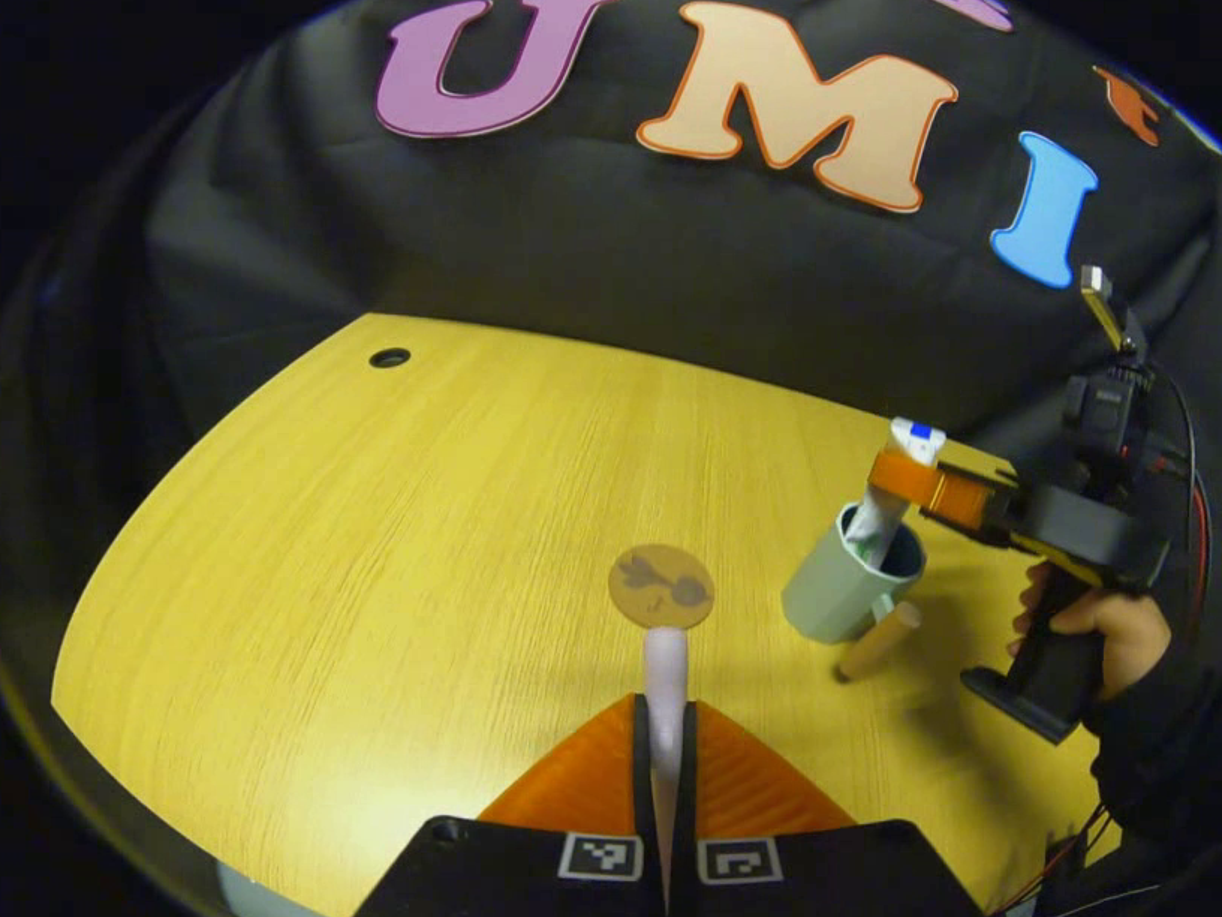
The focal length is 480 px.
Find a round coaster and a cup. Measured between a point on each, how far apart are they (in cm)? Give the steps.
Round coaster: at (655, 582), depth ≈ 37.7 cm
Cup: at (842, 592), depth ≈ 33.5 cm
Gap in the image plane ≈ 13.9 cm
Depth gap = 37.7 - 33.5 = 4.2 cm
Straight-line distance = √(gap in the image plane² + depth gap²) = √(13.9² + 4.2²) = 14.5 cm
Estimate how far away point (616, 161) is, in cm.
41.1
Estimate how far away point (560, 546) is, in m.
0.382
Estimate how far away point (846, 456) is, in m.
0.614
